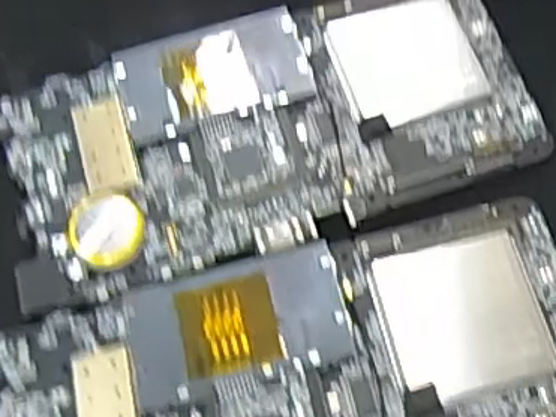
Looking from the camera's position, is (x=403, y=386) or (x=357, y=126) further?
(x=357, y=126)

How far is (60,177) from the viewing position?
249mm

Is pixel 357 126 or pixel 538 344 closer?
pixel 538 344

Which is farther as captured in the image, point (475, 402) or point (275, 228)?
point (275, 228)

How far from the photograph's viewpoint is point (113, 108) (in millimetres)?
255

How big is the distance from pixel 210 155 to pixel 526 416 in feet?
0.37

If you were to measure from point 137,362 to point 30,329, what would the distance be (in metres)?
0.03

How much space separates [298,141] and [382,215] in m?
0.03

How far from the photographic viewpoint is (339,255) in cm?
23.5

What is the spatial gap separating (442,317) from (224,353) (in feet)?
0.19

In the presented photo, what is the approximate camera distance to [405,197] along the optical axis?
24.1 cm

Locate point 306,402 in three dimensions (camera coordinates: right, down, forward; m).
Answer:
(0.008, 0.050, 0.220)

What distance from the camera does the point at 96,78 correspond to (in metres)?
0.26

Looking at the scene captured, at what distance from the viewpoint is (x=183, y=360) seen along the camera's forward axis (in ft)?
0.73

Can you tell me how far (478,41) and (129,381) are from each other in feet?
0.47

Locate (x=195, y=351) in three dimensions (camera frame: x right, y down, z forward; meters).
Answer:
(-0.021, 0.037, 0.225)

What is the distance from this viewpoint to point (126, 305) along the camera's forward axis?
232 millimetres

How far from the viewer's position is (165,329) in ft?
0.75

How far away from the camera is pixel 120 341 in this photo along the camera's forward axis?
9.04 inches

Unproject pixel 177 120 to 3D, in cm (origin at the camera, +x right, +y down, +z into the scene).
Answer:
(-3.0, -2.6, 25.1)

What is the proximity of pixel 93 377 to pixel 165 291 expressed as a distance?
28mm
